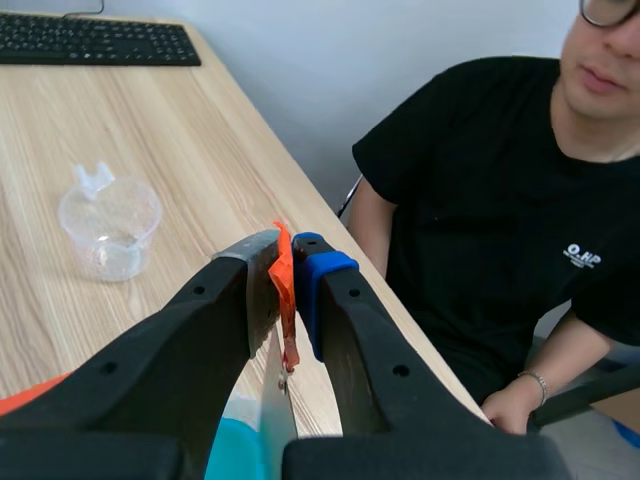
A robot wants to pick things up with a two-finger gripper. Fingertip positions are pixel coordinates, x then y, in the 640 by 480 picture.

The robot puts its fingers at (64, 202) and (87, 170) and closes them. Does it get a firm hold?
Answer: No

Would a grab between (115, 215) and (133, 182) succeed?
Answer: Yes

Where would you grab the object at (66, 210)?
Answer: [[85, 221], [168, 216]]

